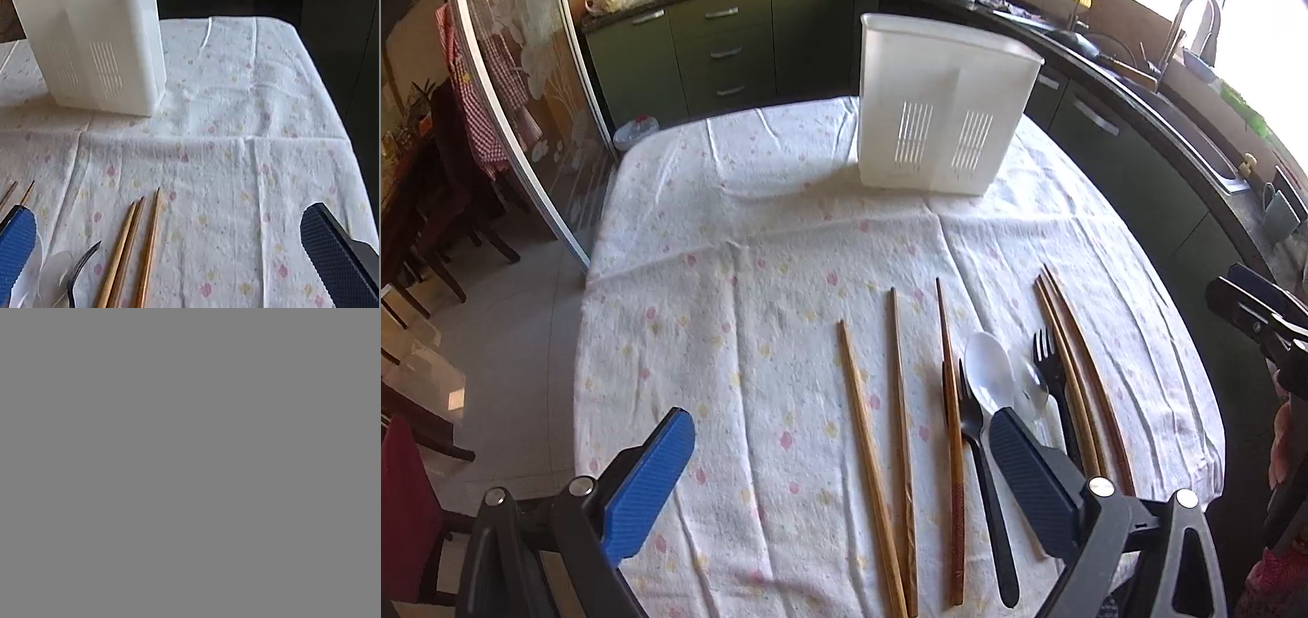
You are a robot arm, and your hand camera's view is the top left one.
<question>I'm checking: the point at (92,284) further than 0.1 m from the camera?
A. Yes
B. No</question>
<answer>A</answer>
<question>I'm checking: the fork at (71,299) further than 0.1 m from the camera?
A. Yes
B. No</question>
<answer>A</answer>
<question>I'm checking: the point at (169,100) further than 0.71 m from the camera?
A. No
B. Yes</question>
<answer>A</answer>
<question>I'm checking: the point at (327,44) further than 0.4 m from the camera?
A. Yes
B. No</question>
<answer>A</answer>
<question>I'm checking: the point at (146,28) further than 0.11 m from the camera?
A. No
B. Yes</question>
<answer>B</answer>
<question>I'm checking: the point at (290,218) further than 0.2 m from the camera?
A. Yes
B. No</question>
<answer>A</answer>
